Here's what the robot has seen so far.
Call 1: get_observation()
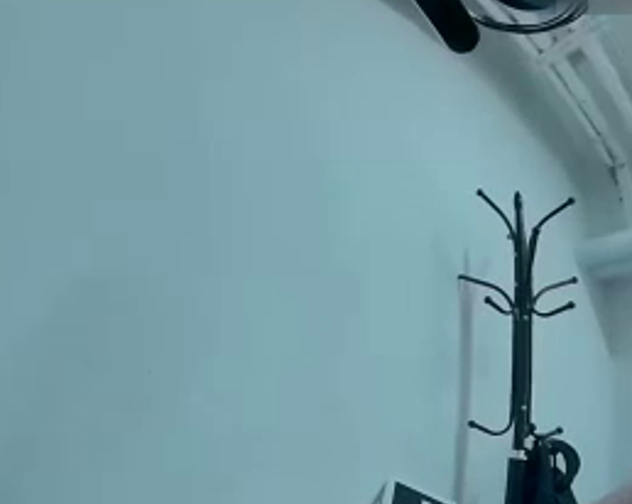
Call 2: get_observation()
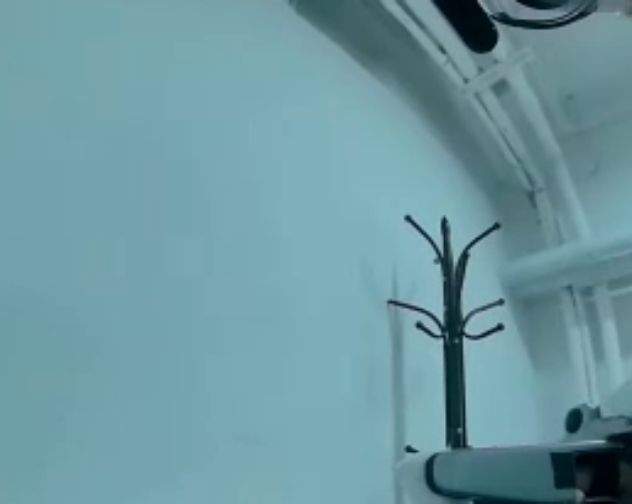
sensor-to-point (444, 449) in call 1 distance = 0.868 m
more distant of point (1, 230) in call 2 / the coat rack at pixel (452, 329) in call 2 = the coat rack at pixel (452, 329) in call 2
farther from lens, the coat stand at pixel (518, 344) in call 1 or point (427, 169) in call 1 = point (427, 169) in call 1
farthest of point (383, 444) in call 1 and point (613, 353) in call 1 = point (613, 353) in call 1
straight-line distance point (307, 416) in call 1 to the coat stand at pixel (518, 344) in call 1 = 0.603 m
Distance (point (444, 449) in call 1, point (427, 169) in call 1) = 0.862 m
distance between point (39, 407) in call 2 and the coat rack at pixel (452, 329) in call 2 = 0.943 m
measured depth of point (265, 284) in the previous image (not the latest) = 0.754 m
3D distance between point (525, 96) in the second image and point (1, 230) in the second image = 2.207 m
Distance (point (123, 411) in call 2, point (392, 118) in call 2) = 1.568 m
